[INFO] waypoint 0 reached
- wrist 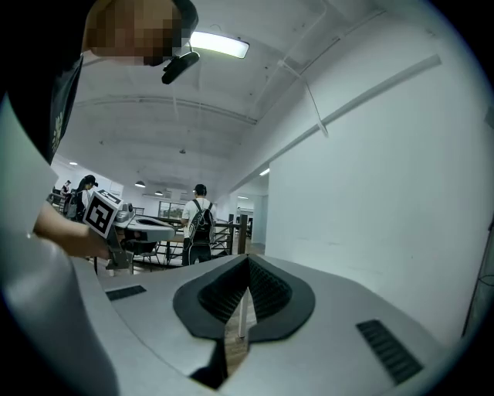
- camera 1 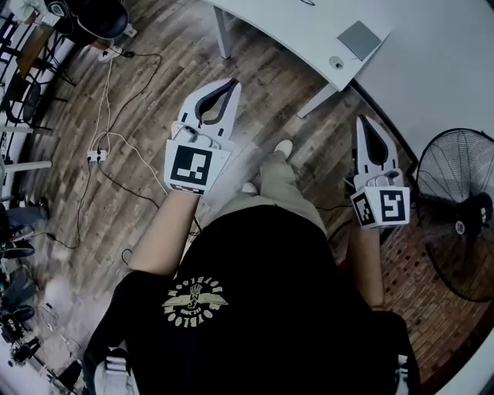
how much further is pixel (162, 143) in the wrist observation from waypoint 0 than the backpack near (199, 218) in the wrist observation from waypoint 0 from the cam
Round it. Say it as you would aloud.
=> two hundred eight centimetres
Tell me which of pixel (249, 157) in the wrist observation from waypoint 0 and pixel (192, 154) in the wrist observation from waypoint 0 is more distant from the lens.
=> pixel (192, 154) in the wrist observation from waypoint 0
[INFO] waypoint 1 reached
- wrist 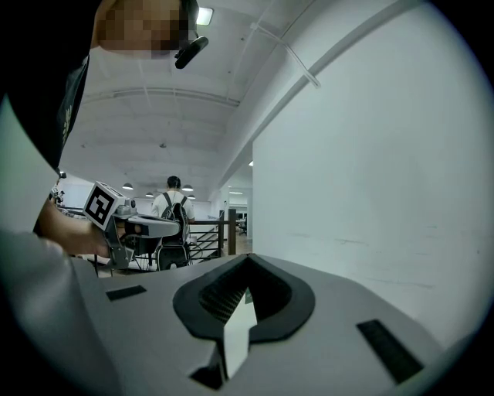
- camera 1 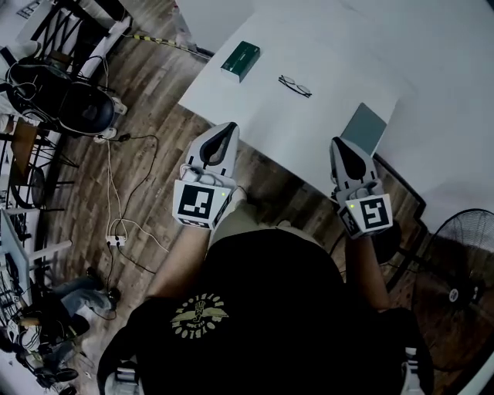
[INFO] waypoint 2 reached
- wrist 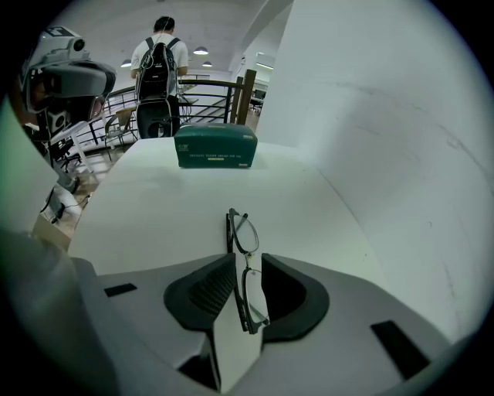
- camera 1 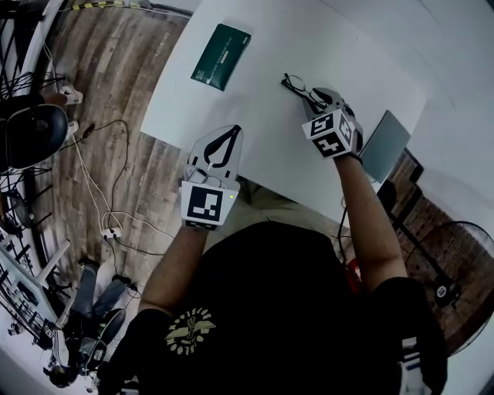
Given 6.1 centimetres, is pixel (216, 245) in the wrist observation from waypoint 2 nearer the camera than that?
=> no
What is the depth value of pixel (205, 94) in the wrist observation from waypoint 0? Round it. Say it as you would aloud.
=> one hundred eighty-four centimetres
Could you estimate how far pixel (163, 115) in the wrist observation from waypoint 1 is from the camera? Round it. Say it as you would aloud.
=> two hundred twenty-eight centimetres
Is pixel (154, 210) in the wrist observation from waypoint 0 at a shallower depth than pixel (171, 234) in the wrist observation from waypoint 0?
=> no
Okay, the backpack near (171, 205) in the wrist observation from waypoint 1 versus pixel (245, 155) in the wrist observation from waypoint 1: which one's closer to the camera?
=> the backpack near (171, 205) in the wrist observation from waypoint 1
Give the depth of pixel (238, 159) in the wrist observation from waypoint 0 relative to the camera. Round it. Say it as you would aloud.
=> three hundred sixty-seven centimetres
